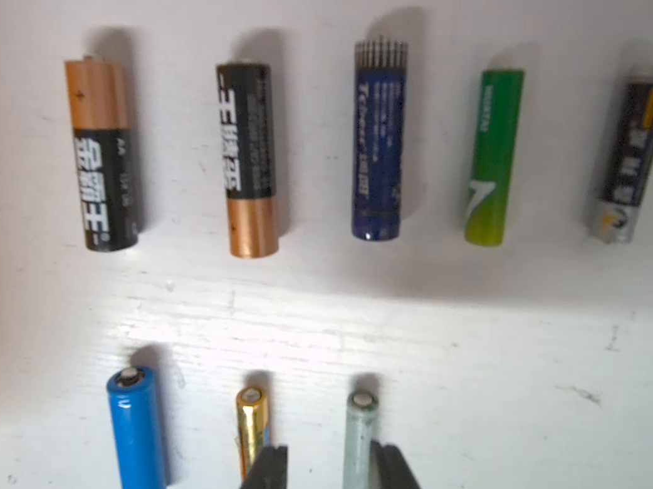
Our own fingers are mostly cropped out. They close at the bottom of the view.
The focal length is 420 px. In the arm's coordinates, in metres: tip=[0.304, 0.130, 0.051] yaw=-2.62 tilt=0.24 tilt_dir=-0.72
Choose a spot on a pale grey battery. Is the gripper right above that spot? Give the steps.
Pale grey battery: at (361, 404)
Spot straight below the gripper: (333, 365)
Offset right in the image ≈ 0.009 m
Offset up in the image ≈ -0.010 m
Image right, in the arm's axes = (cos(yaw), sin(yaw)) = (cos(-2.62), sin(-2.62)) = (-0.867, -0.498)
Image up, in the arm's axes = (-sin(yaw), cos(yaw)) = (0.498, -0.867)
Move = offset right · image right + offset up · image up = 0.009 · (-0.867, -0.498) + (-0.010) · (0.498, -0.867) = (-0.013, 0.004) m
New position = tip + move = (0.304, 0.130) + (-0.013, 0.004) = (0.291, 0.134) m
Length of the move = √((-0.013)² + 0.004²) = 0.014 m
Lined up (within 0.02 m)? 0.014 < 0.02, so yes
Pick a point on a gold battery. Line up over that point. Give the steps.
Gold battery: at (253, 401)
Spot straight below the gripper: (333, 365)
Offset right in the image ≈ -0.025 m
Offset up in the image ≈ -0.009 m
Image right, in the arm's axes = (cos(yaw), sin(yaw)) = (cos(-2.62), sin(-2.62)) = (-0.867, -0.498)
Image up, in the arm's axes = (-sin(yaw), cos(yaw)) = (0.498, -0.867)
Move = offset right · image right + offset up · image up = -0.025 · (-0.867, -0.498) + (-0.009) · (0.498, -0.867) = (0.017, 0.020) m
New position = tip + move = (0.304, 0.130) + (0.017, 0.020) = (0.321, 0.150) m
Length of the move = √(0.017² + 0.020²) = 0.026 m
Lined up already (within 0.02 m)? 0.026 ≥ 0.02, so no
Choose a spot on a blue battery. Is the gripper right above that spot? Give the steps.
Blue battery: at (131, 385)
Spot straight below the gripper: (333, 365)
Offset right in the image ≈ -0.063 m
Offset up in the image ≈ -0.004 m
Image right, in the arm's axes = (cos(yaw), sin(yaw)) = (cos(-2.62), sin(-2.62)) = (-0.867, -0.498)
Image up, in the arm's axes = (-sin(yaw), cos(yaw)) = (0.498, -0.867)
Move = offset right · image right + offset up · image up = -0.063 · (-0.867, -0.498) + (-0.004) · (0.498, -0.867) = (0.053, 0.035) m
New position = tip + move = (0.304, 0.130) + (0.053, 0.035) = (0.357, 0.165) m
Length of the move = √(0.053² + 0.035²) = 0.064 m
Lined up (within 0.02 m)? 0.064 ≥ 0.02, so no
